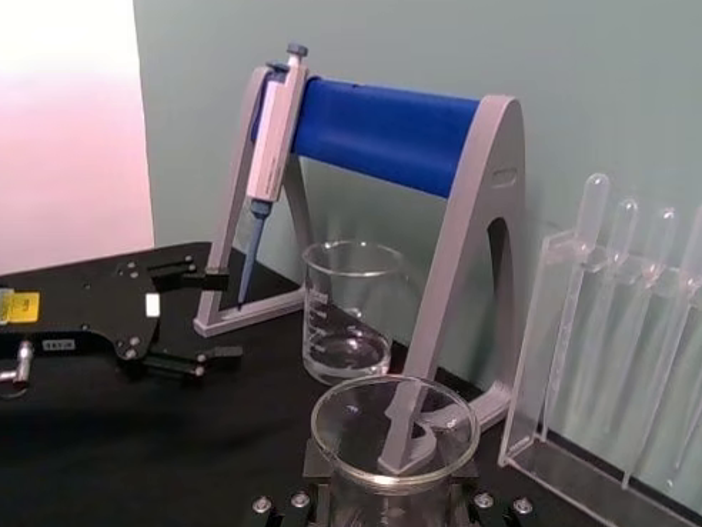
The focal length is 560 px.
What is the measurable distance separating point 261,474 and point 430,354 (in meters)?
0.152

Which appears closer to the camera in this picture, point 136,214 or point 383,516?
point 383,516

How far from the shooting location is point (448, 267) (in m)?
0.374

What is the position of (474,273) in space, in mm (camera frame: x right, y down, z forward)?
(114, 9, 516)

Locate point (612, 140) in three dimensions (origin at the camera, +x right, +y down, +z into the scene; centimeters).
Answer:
(18.6, -8.7, 39.5)

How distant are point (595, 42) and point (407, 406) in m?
0.336

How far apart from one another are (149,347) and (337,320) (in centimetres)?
19.0

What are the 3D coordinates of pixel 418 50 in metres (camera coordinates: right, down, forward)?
(0.062, -0.193, 0.512)

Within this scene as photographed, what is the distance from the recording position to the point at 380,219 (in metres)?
0.596

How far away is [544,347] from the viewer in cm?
40.7

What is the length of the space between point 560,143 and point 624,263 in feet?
0.397

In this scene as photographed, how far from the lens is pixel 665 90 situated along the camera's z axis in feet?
1.186

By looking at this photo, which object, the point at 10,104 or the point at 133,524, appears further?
the point at 10,104

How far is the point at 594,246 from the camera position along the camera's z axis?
364 millimetres

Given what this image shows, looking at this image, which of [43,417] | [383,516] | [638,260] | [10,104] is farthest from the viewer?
[10,104]

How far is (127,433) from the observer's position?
17.31 inches

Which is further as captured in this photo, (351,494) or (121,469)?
(121,469)

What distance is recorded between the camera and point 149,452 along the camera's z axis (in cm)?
42.0

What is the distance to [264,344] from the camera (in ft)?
1.927

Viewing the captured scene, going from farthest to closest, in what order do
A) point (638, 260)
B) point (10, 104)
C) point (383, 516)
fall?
point (10, 104), point (638, 260), point (383, 516)

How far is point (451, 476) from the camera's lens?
0.462ft

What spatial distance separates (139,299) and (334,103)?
0.226 meters

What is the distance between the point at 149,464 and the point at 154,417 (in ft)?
0.189
